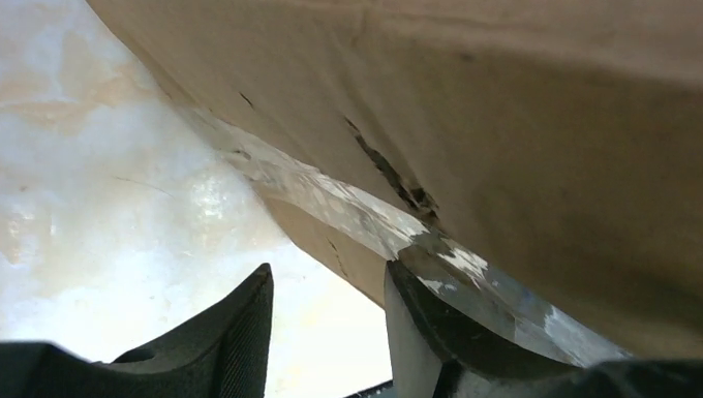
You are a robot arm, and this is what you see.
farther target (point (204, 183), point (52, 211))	Point (204, 183)
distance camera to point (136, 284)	18.4 centimeters
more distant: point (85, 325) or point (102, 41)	Point (85, 325)
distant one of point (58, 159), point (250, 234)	Point (250, 234)
